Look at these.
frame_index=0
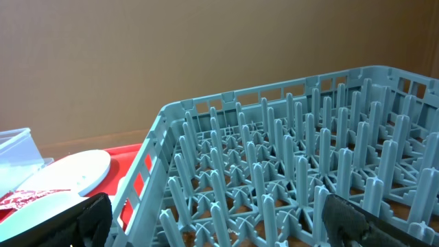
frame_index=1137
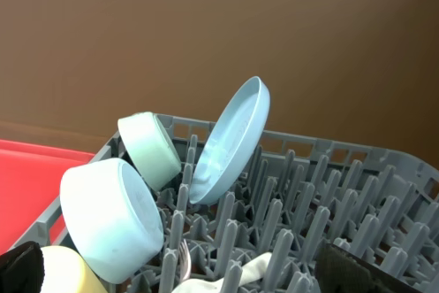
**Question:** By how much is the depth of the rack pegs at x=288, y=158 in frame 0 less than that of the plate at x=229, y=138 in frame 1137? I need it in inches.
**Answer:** 4.0 inches

